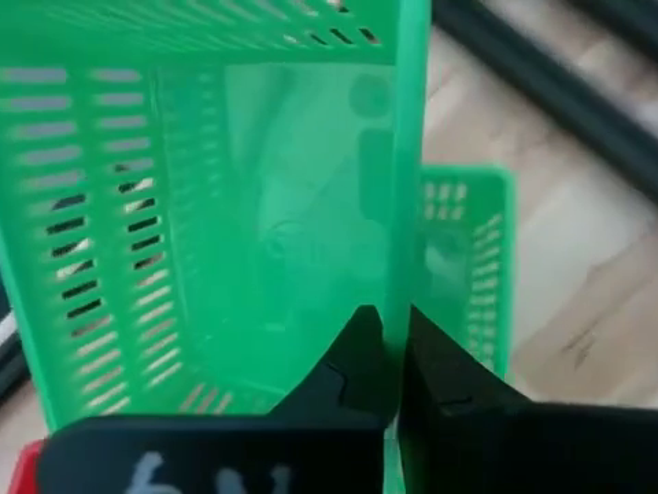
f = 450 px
Question: I want to know how far the green basket @ x=207, y=206 is from the camera. (in centimeters)
Answer: 18.8 cm.

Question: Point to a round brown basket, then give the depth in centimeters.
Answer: Can't see any round brown basket.

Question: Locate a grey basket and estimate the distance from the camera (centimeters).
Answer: Not in view.

Question: Could you estimate how far the spot at pixel x=418, y=345 is from the camera, in centimeters?
Answer: 8.1 cm.

Question: Need the farther of the spot at pixel x=516, y=295 and the spot at pixel x=265, y=103 from the camera.
Answer: The spot at pixel x=516, y=295.

